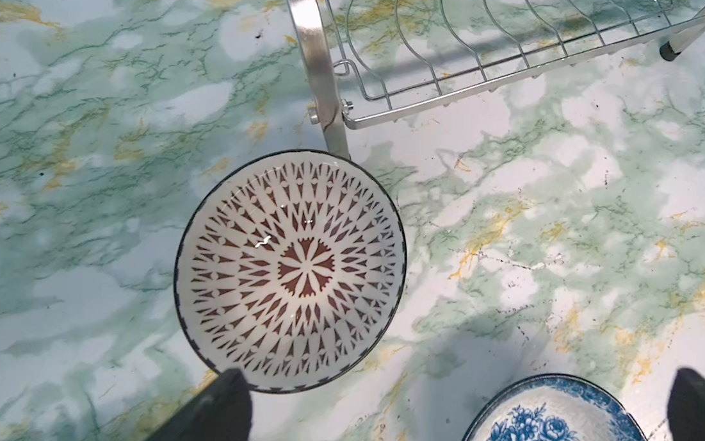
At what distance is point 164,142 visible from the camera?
319 mm

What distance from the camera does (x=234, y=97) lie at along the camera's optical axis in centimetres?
32.5

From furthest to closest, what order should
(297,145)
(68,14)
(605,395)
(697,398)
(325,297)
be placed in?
(68,14) → (297,145) → (325,297) → (605,395) → (697,398)

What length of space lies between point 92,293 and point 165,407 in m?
0.076

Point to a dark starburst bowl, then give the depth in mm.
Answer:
[291, 270], 289 mm

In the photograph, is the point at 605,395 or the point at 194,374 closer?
the point at 605,395

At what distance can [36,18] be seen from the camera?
0.337 m

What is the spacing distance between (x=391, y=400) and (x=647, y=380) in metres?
0.179

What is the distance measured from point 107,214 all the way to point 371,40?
8.13 inches

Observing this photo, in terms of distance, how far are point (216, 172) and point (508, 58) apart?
234 millimetres

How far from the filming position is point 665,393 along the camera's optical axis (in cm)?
28.2

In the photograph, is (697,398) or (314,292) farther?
(314,292)

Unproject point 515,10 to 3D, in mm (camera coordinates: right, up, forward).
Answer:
(141, 172, 337)

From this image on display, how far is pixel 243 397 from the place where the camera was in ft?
0.362

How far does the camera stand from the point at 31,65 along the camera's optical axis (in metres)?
0.331

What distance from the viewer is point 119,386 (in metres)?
0.294

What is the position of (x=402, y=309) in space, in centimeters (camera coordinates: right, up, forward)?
(3.6, -5.3, 29.6)

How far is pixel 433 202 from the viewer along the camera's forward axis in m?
0.309
